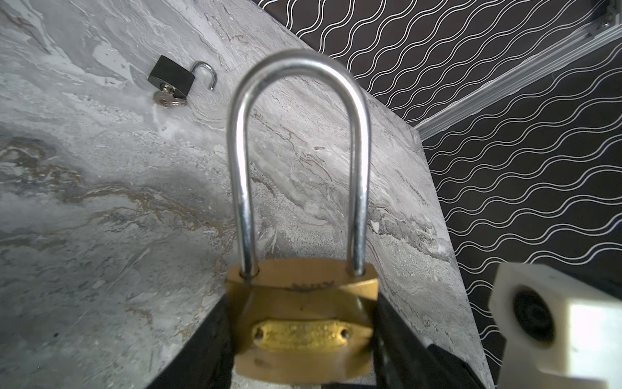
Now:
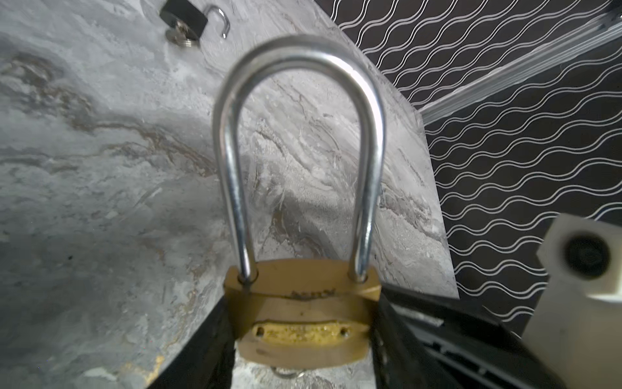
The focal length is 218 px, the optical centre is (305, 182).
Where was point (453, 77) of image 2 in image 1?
[446, 93]
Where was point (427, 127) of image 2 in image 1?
[424, 143]
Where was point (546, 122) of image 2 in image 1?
[545, 131]
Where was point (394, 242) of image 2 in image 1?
[396, 269]
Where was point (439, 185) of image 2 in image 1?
[443, 200]
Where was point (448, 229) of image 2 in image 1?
[456, 247]
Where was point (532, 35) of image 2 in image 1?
[519, 48]
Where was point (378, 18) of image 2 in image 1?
[365, 48]
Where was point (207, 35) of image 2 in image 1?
[195, 90]
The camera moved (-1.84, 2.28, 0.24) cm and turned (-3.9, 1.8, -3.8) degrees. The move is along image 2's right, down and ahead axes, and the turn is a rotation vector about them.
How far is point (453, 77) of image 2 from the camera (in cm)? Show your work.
In image 1: (446, 93)
Lens distortion: small, but non-square pixels can throw off triangulation
Estimated depth: about 57.6 cm
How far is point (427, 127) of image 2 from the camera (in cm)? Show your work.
In image 1: (424, 143)
Lens distortion: small
Corrected for the turn = (424, 143) rotated by (3.9, -1.8, 3.8) degrees = (420, 136)
Disparity in y = 136 - 127 = 9 px, too small to triangulate
Estimated depth: about 69.1 cm
